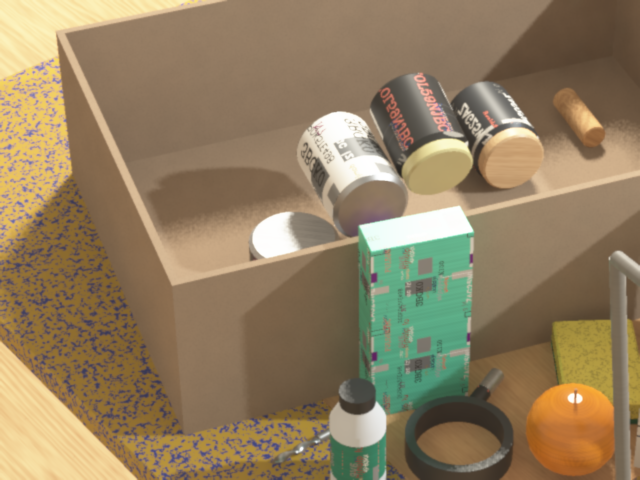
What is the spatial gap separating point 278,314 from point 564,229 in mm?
262

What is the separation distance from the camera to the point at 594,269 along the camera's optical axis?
6.124 ft

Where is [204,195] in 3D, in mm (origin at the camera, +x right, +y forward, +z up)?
(-114, 2077, 44)

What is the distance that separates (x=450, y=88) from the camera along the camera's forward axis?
2.204m

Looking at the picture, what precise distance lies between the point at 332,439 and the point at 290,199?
396 mm

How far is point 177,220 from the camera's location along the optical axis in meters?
2.047

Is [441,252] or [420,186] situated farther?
[420,186]

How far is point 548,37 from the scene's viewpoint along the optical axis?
7.241 ft

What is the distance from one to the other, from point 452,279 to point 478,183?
1.129ft

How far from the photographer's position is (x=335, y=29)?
210.8 centimetres

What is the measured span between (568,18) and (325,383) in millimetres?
568

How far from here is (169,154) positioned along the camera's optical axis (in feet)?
6.988

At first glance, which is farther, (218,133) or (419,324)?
(218,133)

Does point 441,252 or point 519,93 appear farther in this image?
point 519,93

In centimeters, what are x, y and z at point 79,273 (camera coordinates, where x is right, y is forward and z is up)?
(-22.7, 199.2, -3.2)

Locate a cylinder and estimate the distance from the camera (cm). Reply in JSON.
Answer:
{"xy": [579, 117], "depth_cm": 212.7}

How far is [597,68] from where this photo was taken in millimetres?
2234

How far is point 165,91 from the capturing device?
2.084 m
